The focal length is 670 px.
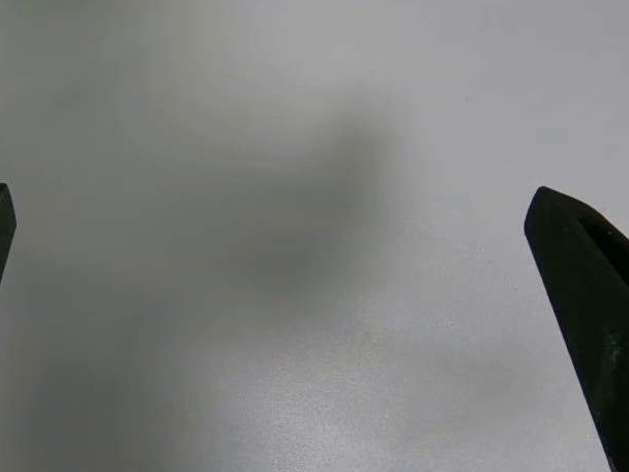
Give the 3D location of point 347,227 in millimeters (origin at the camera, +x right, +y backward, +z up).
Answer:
(9, -204, 3)

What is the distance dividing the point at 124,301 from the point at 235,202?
44 mm

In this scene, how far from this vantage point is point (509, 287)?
0.699 feet

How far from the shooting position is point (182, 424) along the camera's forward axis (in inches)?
7.65

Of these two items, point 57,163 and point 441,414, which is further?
point 441,414

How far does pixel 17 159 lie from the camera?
18.5 centimetres

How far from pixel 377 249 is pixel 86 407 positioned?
98 mm

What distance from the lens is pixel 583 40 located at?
218mm

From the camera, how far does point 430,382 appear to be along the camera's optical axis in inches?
8.21

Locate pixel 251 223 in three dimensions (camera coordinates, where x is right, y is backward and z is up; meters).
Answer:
(-0.019, -0.198, 0.004)

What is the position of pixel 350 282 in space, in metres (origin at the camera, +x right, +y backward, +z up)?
(0.010, -0.204, -0.014)

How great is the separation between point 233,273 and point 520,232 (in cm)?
8.8

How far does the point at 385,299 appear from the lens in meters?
0.21

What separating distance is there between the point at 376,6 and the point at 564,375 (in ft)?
0.41

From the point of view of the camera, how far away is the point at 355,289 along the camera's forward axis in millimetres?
204

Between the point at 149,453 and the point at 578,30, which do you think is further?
the point at 578,30

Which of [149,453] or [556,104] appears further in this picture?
[556,104]

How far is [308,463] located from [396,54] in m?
0.12

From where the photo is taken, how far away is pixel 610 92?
219mm

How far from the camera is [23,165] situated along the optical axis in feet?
0.61
